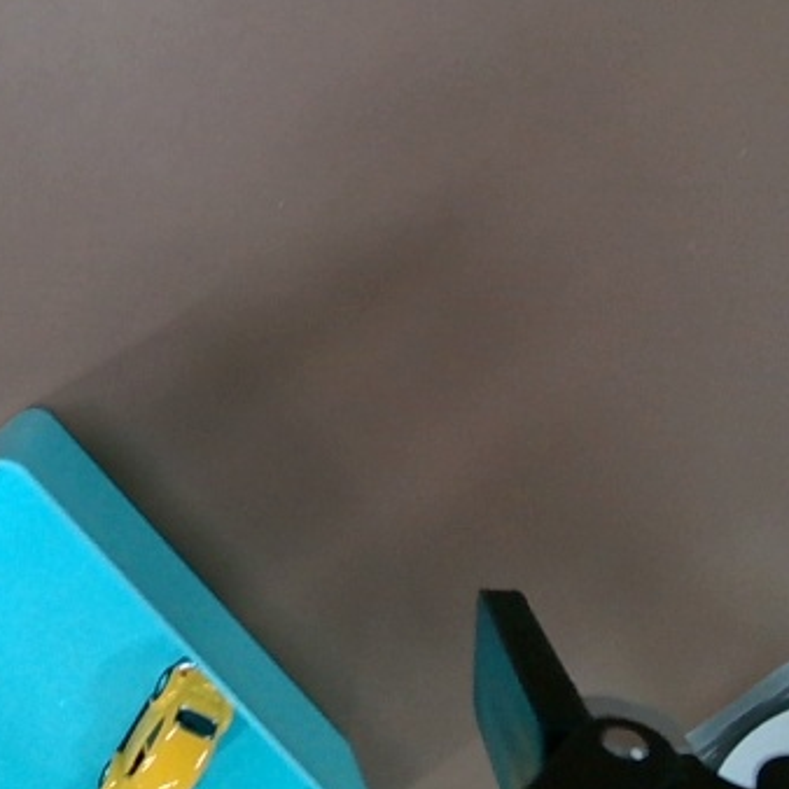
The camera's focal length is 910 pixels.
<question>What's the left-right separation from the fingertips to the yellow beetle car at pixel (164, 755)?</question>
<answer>About 2.0 in left.</answer>
